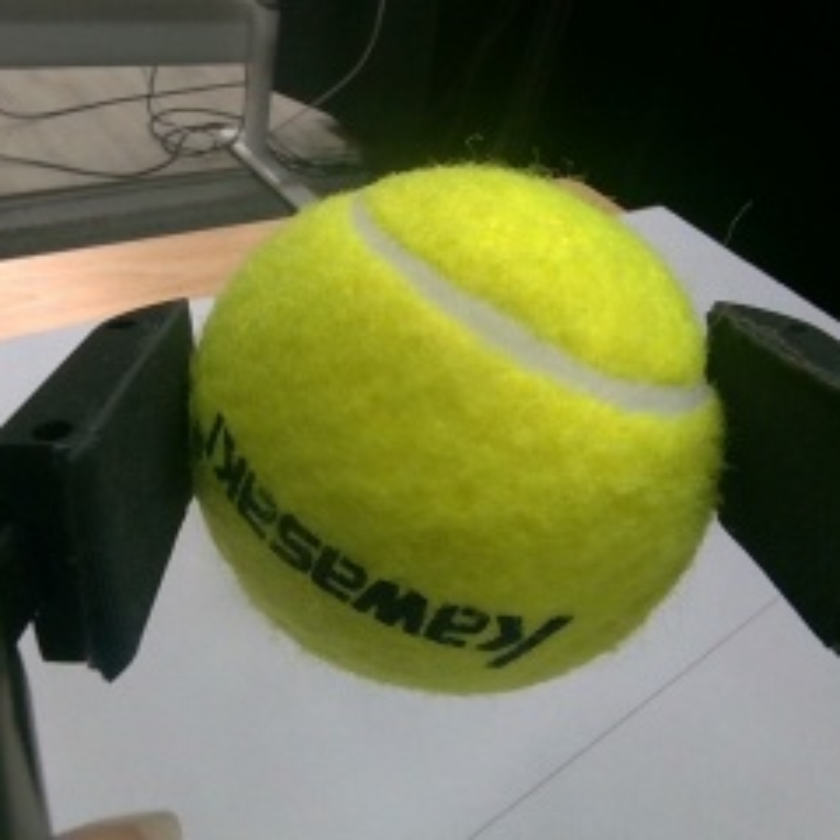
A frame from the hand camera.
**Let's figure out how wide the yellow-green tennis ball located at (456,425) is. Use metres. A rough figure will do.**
Probably around 0.07 m.

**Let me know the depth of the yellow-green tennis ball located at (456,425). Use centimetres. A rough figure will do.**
It's about 8 cm away.

